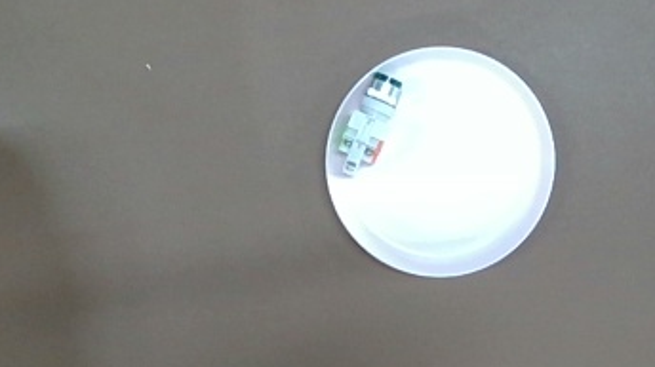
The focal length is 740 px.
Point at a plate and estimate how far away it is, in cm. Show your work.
Location: (454, 193)
Endpoints: (326, 162), (555, 162)
Size in pixels = 555 - 326 = 229 px
Actual size ≈ 18.4 cm
Distance = focal length · actual size / size in pixels = 740 · 18.4 / 229 = 59.5 cm
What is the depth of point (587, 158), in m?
0.607
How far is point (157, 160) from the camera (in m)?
0.614
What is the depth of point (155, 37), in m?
0.599
